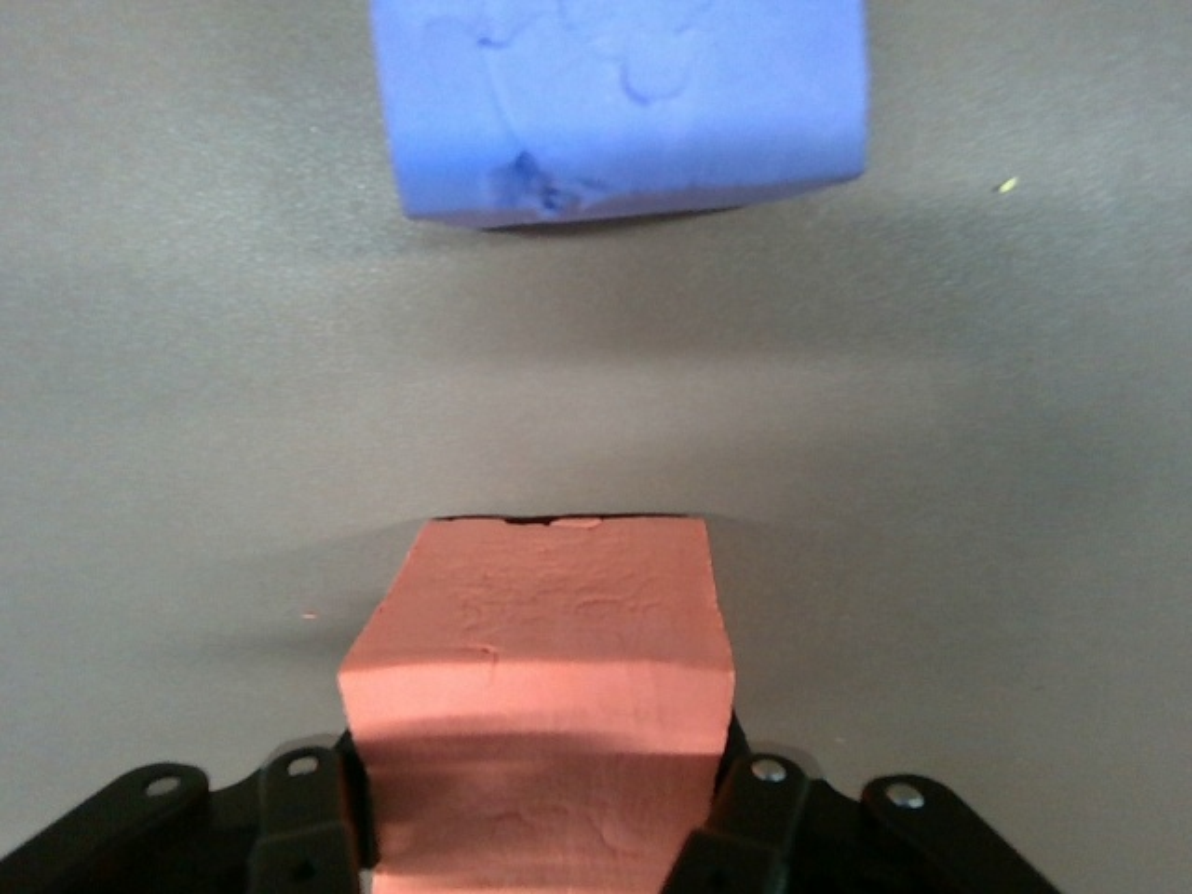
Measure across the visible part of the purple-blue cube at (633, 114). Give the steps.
Actual size ~ 6.1 cm
Endpoints: (382, 114), (866, 114)
Apparent size = 866 - 382 = 484 px
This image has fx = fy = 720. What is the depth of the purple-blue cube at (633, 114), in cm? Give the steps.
Depth = focal length * actual size / apparent size = 720 * 6.1 / 484 = 9.1 cm
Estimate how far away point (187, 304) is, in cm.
15.3
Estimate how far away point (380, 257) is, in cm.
15.2
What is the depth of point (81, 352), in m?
0.156
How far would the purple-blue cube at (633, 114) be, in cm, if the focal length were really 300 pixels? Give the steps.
Depth = focal length * actual size / apparent size = 300 * 6.1 / 484 = 3.8 cm
